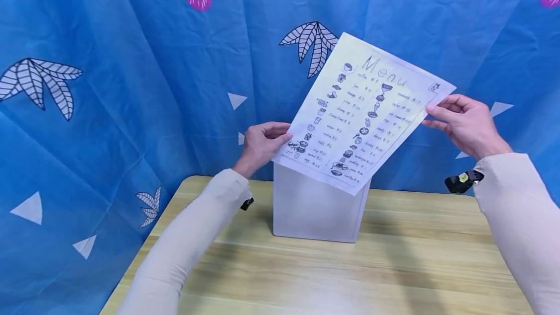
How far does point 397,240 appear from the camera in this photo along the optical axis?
0.640 m

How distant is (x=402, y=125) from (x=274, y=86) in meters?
0.303

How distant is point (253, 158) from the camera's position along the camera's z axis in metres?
0.417

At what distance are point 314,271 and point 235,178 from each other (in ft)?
1.252

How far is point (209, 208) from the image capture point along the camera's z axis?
361 mm

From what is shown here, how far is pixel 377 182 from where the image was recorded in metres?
0.787

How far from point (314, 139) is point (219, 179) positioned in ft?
0.696

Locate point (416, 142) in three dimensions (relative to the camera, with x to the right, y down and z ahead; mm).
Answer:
(365, -45, 628)

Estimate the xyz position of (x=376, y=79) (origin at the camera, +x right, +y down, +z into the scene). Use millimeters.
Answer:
(172, -153, 415)

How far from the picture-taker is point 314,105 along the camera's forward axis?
453mm

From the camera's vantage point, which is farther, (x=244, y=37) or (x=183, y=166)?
(x=183, y=166)

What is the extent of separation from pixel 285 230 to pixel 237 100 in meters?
0.407

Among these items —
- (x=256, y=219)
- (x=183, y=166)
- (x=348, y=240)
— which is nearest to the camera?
(x=348, y=240)

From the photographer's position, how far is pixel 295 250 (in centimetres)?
64.0

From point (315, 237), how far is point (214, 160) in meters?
0.423

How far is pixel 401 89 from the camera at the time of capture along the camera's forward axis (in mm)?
413

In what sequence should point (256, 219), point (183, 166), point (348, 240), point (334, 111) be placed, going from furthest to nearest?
point (183, 166) > point (256, 219) > point (348, 240) > point (334, 111)

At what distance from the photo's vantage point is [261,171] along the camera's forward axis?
73.8cm

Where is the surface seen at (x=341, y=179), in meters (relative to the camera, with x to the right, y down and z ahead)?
(0.134, 0.053, 0.513)

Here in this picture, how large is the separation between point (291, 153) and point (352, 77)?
19.8cm

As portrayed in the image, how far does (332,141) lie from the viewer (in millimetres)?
478
